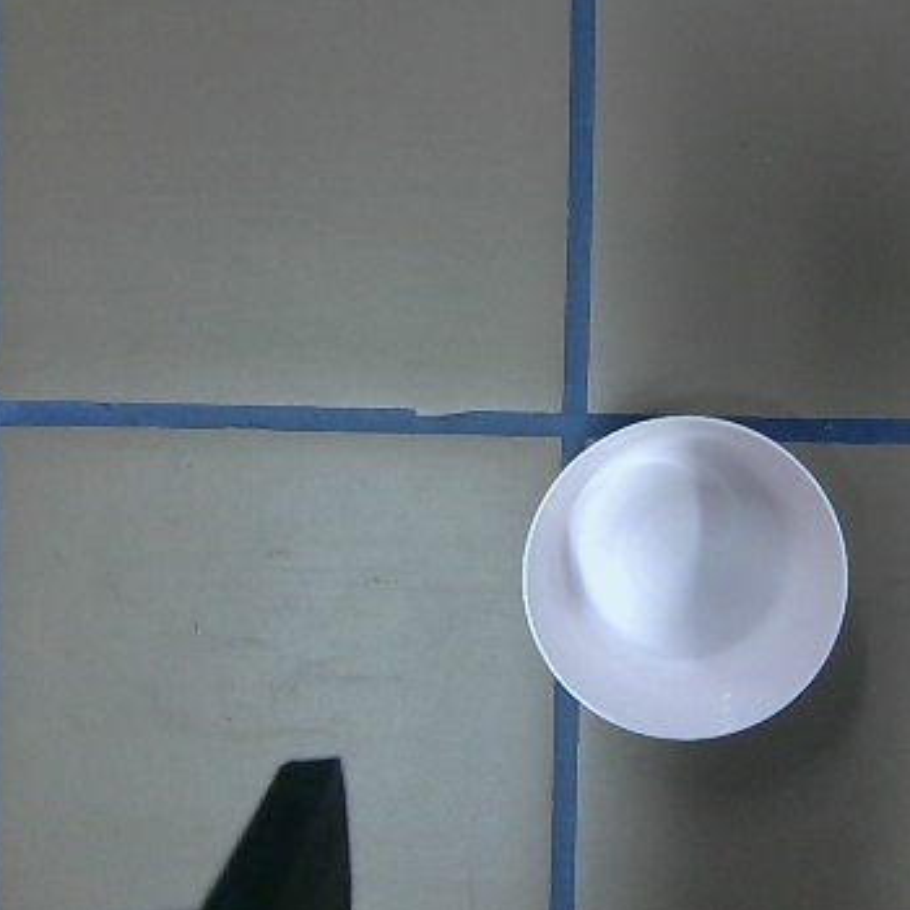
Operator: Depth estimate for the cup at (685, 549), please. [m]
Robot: about 0.485 m
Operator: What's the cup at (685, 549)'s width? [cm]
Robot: about 11.9 cm
